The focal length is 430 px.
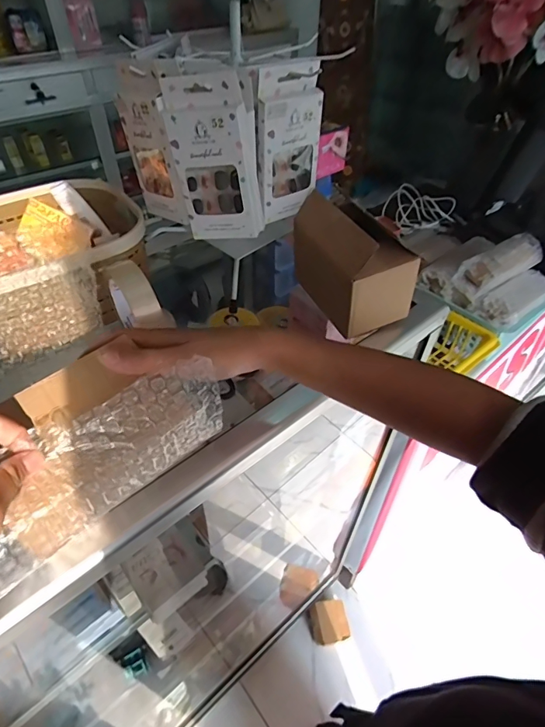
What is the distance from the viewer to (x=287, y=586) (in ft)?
3.936

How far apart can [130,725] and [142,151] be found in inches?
48.99

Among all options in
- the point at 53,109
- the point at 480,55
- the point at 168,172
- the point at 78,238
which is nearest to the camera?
the point at 168,172

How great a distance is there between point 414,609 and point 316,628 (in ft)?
0.888

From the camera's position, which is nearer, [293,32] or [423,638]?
[423,638]

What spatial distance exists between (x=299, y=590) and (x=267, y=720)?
11.74 inches

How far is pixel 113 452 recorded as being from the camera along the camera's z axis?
28.5 centimetres

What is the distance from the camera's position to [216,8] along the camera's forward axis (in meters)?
1.925

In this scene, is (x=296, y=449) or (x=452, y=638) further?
(x=296, y=449)

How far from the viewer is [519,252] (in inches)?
28.94

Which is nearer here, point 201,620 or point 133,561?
point 133,561

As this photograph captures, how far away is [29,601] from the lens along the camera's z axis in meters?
0.303

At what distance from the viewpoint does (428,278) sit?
774mm

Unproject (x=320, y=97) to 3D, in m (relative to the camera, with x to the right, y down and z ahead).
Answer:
(0.046, -0.256, 0.417)

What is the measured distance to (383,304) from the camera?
1.489 ft

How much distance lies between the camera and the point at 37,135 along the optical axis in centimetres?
152.4

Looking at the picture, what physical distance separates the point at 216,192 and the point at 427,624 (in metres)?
1.220

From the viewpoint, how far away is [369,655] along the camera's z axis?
3.984 feet

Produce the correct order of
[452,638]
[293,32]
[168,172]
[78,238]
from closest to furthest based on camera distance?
[168,172], [78,238], [452,638], [293,32]

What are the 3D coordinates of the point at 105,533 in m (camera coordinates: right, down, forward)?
(-0.130, 0.133, 0.339)

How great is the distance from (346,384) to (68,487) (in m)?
0.207

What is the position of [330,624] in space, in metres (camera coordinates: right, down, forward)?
(0.155, 0.698, 1.161)

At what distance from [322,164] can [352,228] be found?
0.341 m
